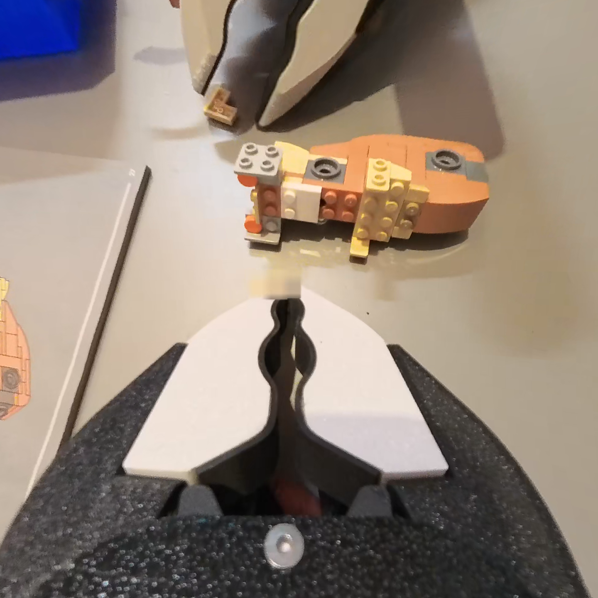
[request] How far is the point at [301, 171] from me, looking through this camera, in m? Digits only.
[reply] 0.139
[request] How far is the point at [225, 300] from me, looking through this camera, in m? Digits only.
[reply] 0.150
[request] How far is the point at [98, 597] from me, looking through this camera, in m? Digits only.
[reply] 0.041
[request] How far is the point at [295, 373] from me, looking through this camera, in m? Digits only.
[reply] 0.140
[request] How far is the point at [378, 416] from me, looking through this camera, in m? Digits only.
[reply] 0.073
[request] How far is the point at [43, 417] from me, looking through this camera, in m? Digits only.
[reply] 0.132
